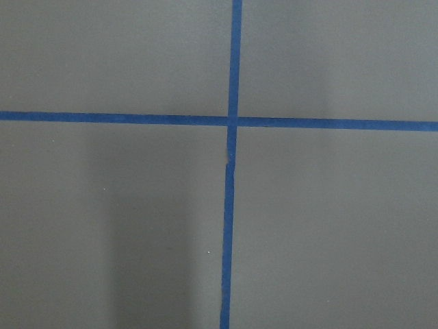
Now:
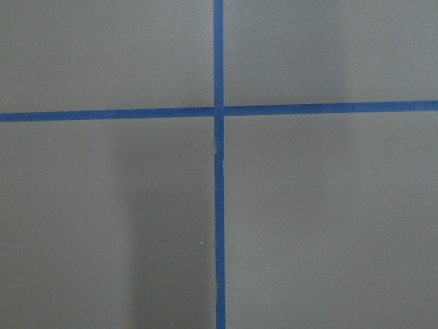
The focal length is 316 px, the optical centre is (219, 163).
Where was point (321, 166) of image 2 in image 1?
[331, 180]
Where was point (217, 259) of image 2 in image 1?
[224, 269]
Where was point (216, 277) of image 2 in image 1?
[222, 286]
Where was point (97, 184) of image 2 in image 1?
[103, 189]
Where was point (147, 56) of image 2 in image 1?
[161, 61]
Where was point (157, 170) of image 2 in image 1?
[167, 177]
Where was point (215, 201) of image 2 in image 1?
[225, 210]
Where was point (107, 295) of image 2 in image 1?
[109, 303]
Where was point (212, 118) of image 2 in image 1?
[225, 127]
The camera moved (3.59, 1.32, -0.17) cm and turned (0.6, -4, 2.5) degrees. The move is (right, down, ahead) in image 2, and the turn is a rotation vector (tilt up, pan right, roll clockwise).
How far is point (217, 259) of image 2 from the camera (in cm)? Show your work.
Same point in image 1: (224, 269)
Lens distortion: small
With the camera's turn undone = (224, 269) rotated by (-0.6, 4, -2.5) degrees = (251, 272)
Disparity in x = 251 - 217 = 34 px
Pixels from centre = 251 - 219 = 32 px
Depth = (focal length · move right - pixels from centre · move ahead) / disparity = (316 · 3.59 - 32 · (-0.17)) / 34 = (1134.44 - (-5.44)) / 34 = 1139.88 / 34 = 33.5 cm
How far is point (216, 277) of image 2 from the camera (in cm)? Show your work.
Same point in image 1: (222, 286)
Lens distortion: small
With the camera's turn undone = (222, 286) rotated by (-0.6, 4, -2.5) degrees = (250, 290)
Disparity in x = 250 - 216 = 34 px
Pixels from centre = 250 - 219 = 31 px
Depth = (focal length · move right - pixels from centre · move ahead) / disparity = (316 · 3.59 - 31 · (-0.17)) / 34 = (1134.44 - (-5.27)) / 34 = 1139.71 / 34 = 33.5 cm
